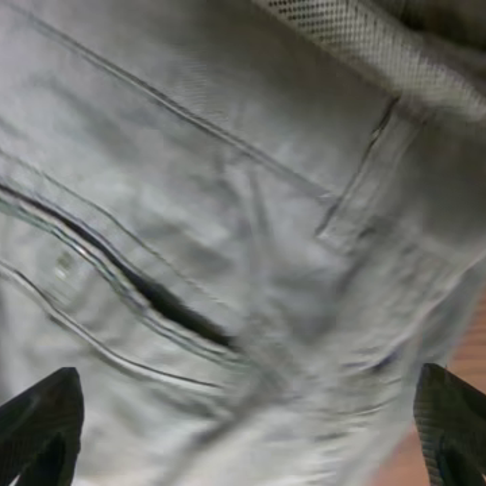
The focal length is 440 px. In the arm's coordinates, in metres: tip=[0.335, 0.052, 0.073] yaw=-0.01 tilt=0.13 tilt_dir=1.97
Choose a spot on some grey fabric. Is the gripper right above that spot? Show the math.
Grey fabric: at (173, 196)
Where the gripper would land: (257, 265)
Offset right in the image: about -0.032 m
Offset up in the image: about 0.028 m
Image right, in the arm's axes = (cos(yaw), sin(yaw)) = (cos(-0.01), sin(-0.01)) = (1.000, -0.010)
Image up, in the arm's axes = (-sin(yaw), cos(yaw)) = (0.010, 1.000)
Move = offset right * image right + offset up * image up = -0.032 * (1.000, -0.010) + 0.028 * (0.010, 1.000) = (-0.032, 0.028) m
Goal = tip + move = (0.335, 0.052) + (-0.032, 0.028) = (0.303, 0.080) m
Distance to move = sqrt((-0.032)^2 + 0.028^2) = 0.043 m
Lined up (within 0.02 m)? 0.043 >= 0.02, so no
